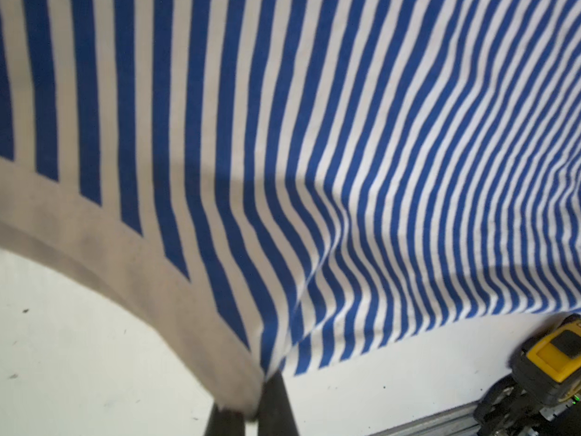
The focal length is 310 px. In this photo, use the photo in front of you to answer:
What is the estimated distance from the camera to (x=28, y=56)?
0.071 meters

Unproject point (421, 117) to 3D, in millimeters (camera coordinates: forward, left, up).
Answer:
(129, -50, 37)

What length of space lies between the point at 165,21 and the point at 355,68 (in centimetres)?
6.3

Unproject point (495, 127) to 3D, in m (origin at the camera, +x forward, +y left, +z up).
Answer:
(0.146, -0.088, 0.037)

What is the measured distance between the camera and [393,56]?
11.2 cm

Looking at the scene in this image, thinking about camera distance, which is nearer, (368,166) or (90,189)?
(90,189)

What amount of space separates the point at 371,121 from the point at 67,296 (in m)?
0.129

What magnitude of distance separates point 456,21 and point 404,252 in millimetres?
93

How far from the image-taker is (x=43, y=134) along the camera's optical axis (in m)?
0.079

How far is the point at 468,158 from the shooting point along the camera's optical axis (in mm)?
149

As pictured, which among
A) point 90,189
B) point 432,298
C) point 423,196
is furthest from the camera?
point 432,298

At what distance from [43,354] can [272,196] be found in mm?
109

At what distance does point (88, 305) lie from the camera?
11.3 cm

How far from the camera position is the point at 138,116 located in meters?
0.088

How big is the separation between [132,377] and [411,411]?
24.0 cm

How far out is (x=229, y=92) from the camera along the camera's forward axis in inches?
3.75

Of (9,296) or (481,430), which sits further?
(481,430)

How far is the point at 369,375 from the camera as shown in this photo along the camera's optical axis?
0.737 ft

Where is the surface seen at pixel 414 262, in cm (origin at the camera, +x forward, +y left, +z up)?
(16.8, -6.1, -2.0)

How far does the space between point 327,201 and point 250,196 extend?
0.033m

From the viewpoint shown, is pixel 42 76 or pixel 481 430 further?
pixel 481 430

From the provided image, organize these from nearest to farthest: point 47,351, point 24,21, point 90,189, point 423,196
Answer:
point 24,21, point 90,189, point 47,351, point 423,196

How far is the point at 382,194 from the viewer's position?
0.464 feet
